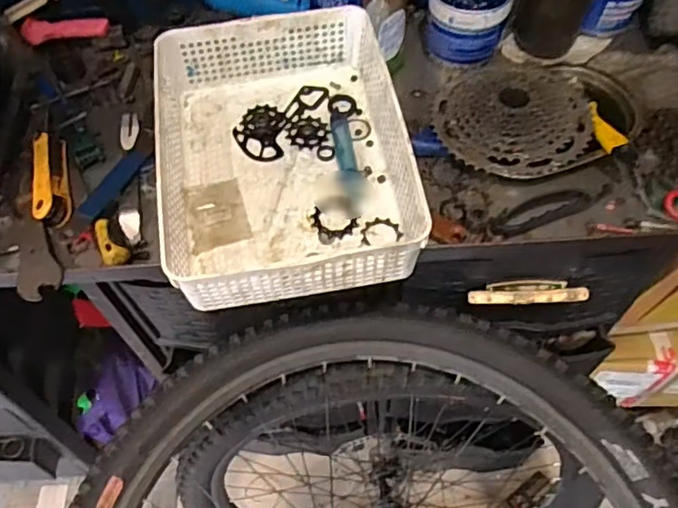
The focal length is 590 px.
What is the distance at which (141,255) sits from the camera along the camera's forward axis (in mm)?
645

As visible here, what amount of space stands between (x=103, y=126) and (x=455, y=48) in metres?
0.459

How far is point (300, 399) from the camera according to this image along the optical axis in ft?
2.479

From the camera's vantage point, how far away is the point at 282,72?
0.726 meters

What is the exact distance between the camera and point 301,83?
723 millimetres

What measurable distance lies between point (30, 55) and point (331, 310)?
0.542 meters

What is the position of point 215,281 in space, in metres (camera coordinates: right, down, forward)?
(-0.111, 0.025, 0.523)

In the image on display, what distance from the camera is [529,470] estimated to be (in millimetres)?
1247

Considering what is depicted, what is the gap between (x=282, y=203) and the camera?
0.639 metres

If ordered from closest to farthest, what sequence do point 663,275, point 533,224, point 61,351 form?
point 533,224, point 663,275, point 61,351

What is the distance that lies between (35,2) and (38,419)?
0.739 m

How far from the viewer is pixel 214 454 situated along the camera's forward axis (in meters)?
0.861

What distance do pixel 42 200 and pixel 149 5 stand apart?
0.321 m

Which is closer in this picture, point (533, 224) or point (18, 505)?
point (533, 224)

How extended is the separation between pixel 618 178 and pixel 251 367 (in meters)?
0.476

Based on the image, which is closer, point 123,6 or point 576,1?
point 576,1

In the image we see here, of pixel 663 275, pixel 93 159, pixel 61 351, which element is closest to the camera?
pixel 93 159

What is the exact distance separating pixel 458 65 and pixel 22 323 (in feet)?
2.792

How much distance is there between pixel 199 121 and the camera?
2.303ft

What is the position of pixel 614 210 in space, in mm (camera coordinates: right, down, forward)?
(302, -47, 661)

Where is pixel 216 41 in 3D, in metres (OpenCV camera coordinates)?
(-0.141, -0.244, 0.677)

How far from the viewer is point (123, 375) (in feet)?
3.966
